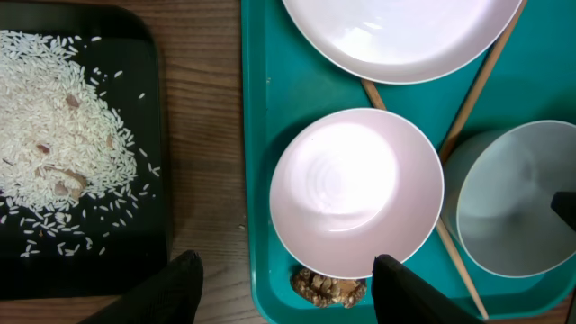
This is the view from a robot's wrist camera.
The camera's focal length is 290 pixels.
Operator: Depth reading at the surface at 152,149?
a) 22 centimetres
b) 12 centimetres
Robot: a) 22 centimetres
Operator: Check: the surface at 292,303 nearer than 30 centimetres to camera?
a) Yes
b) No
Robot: a) Yes
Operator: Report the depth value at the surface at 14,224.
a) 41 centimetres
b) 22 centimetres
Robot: b) 22 centimetres
